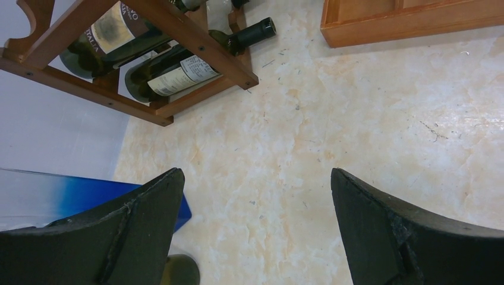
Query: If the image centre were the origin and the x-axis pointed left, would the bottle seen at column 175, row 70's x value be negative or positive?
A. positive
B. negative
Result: A.
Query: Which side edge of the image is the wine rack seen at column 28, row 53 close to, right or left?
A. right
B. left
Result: B.
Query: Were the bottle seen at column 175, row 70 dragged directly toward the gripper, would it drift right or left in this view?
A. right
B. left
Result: A.
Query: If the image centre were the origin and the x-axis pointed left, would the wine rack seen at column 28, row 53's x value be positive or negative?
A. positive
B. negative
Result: A.
